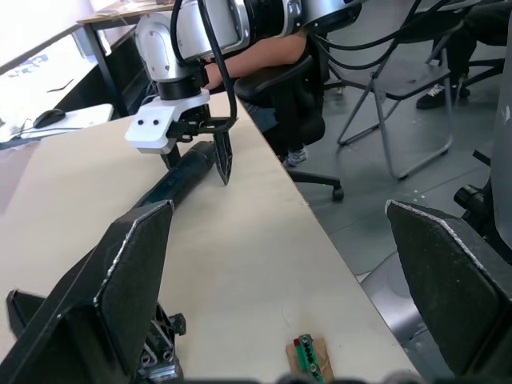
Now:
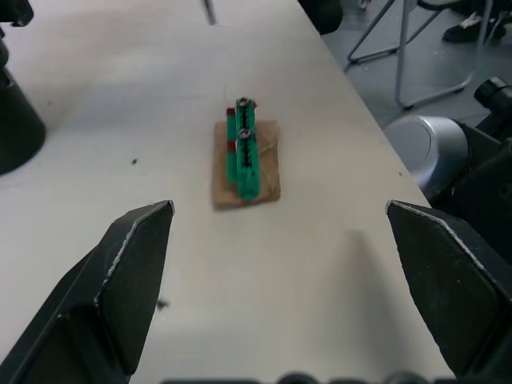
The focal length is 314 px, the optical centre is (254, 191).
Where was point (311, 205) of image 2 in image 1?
out of view
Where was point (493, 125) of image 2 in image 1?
[475, 223]
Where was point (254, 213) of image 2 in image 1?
out of view
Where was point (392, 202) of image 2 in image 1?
on the gripper
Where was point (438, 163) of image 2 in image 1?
hidden
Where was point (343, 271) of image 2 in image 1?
out of view
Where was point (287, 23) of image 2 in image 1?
[308, 234]
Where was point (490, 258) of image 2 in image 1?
on the gripper
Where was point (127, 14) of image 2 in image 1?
[198, 243]
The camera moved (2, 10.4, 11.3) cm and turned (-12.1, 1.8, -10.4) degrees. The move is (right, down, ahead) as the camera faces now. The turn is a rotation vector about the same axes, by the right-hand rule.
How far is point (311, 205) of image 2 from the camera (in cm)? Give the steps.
Same point in image 1: out of view, so can't triangulate
Depth: about 12.5 cm
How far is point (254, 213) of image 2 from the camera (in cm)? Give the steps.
Same point in image 1: out of view, so can't triangulate
Depth: about 12.3 cm
